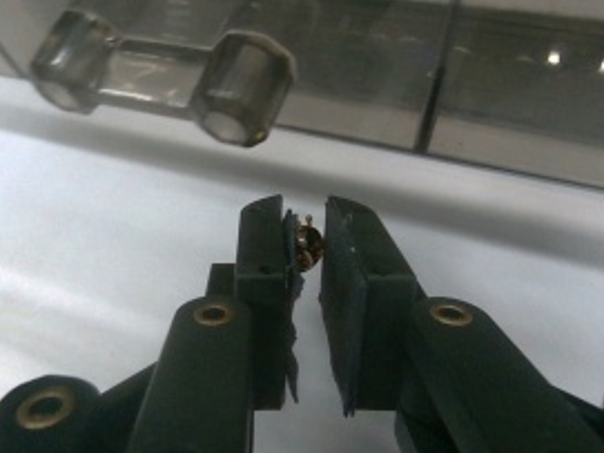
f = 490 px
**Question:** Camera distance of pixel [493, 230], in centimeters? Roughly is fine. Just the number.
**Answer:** 14

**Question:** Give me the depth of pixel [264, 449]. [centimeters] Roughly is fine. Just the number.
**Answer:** 12

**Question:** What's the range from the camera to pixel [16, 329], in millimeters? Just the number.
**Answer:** 134

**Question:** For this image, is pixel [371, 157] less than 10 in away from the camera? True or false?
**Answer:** True.

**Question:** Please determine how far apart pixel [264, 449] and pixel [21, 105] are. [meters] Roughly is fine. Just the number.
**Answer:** 0.15

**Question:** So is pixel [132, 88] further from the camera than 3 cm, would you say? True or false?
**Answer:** True.

